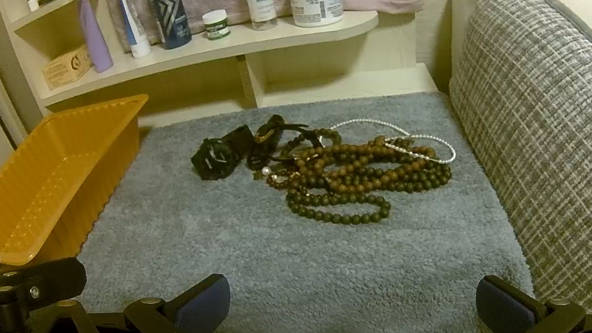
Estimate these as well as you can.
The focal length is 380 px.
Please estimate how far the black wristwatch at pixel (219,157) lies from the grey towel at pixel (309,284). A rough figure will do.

17 cm

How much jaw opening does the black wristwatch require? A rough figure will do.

4 cm

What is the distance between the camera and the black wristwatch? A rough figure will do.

37 cm

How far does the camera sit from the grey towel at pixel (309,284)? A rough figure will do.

28 cm

